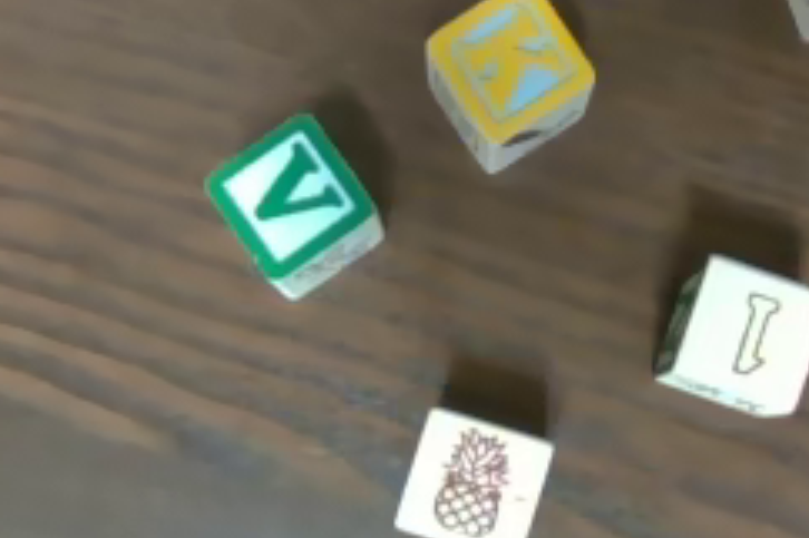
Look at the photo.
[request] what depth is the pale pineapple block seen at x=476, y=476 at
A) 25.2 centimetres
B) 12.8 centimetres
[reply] A)
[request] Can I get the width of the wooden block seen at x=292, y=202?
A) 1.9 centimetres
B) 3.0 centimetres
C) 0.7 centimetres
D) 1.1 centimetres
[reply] B)
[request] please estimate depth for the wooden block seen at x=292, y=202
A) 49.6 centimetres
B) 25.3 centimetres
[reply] B)
